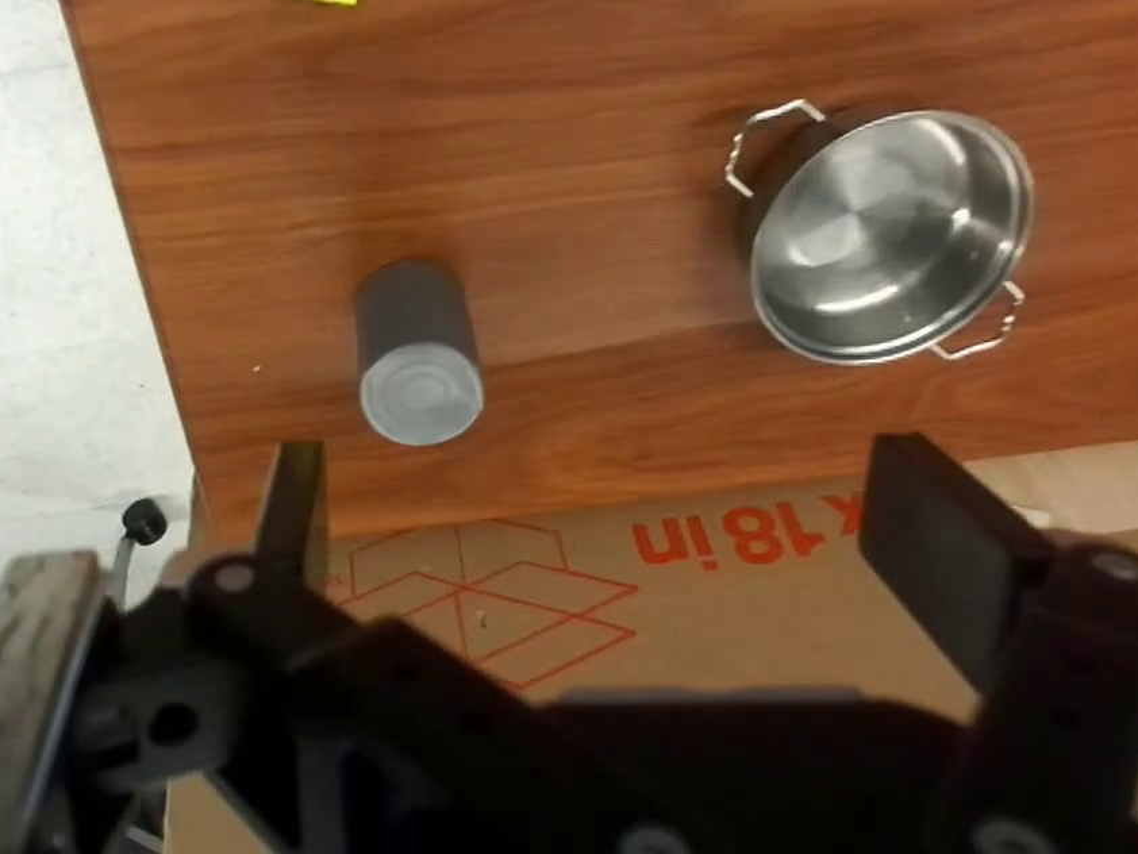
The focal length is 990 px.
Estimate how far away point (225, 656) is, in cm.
10.9
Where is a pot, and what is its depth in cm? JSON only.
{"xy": [883, 237], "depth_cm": 39.4}
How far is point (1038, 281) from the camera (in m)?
0.420
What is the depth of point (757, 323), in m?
0.422
